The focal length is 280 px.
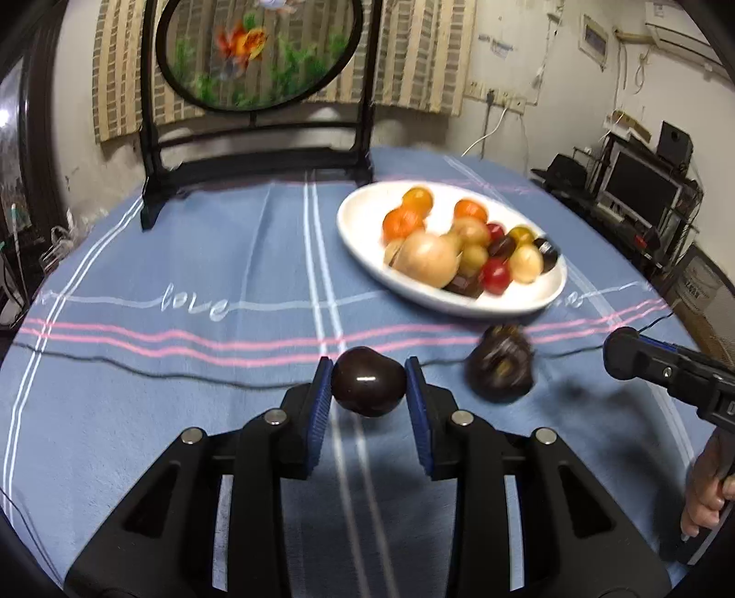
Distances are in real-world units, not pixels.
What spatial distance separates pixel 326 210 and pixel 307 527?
33.8cm

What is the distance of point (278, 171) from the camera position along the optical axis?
393mm

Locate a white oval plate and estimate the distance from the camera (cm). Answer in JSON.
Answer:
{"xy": [362, 226], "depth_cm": 30.8}

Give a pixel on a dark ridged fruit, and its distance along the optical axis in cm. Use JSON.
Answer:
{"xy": [500, 370], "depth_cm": 16.1}

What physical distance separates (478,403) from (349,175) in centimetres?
41.6

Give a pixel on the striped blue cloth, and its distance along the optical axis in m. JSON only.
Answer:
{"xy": [183, 257], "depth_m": 0.251}

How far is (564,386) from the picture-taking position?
0.580 ft

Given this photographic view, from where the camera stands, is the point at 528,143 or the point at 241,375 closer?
the point at 241,375

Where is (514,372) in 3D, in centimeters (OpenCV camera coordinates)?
(9.4, 5.2, 15.8)

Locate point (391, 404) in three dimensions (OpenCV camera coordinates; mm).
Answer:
(10, 47, 111)

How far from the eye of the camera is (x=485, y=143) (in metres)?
1.05

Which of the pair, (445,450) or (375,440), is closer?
(445,450)

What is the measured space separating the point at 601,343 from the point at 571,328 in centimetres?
4.1

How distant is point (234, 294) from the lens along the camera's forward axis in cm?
22.1

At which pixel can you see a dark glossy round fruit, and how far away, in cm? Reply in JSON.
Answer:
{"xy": [368, 389], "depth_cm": 10.7}

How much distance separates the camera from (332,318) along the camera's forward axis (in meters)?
0.22

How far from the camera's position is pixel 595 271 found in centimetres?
30.1

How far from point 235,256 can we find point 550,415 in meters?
0.31

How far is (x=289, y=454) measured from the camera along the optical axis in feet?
0.22

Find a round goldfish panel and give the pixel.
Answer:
[257,50]

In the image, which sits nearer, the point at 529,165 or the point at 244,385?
the point at 244,385

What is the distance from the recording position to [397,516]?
11.3 cm
